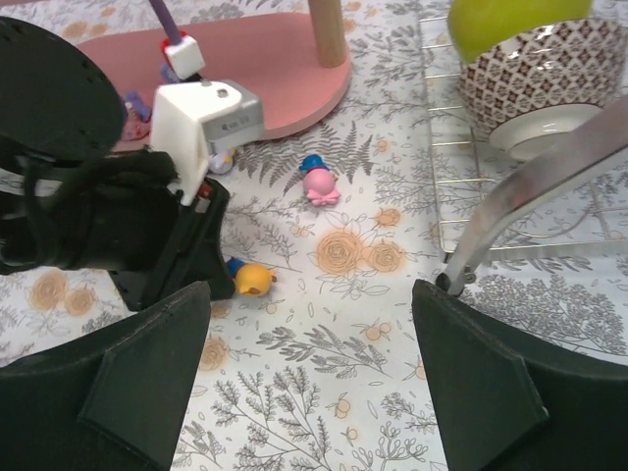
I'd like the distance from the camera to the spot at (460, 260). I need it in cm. 25.2
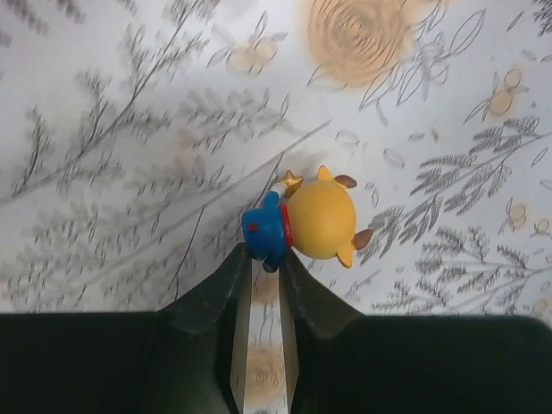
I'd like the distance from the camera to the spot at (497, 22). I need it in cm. 14.8
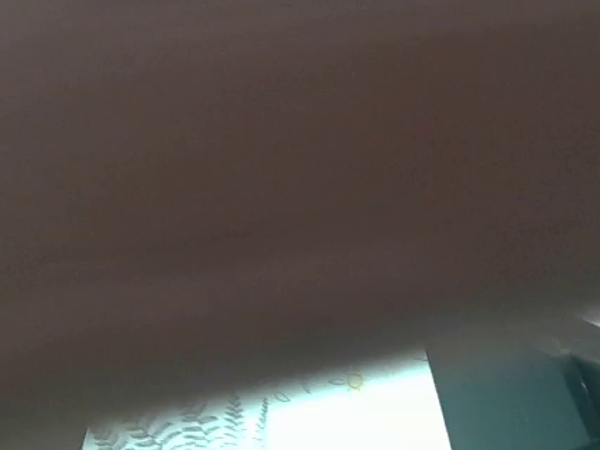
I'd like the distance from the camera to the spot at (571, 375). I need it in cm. 7.5
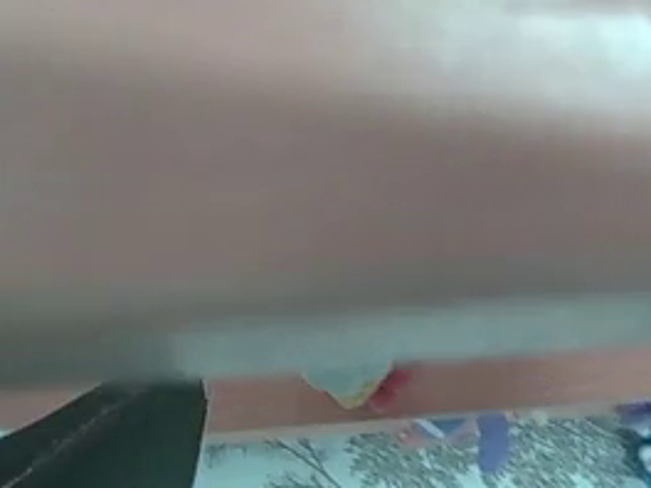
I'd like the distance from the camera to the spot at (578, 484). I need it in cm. 37.3
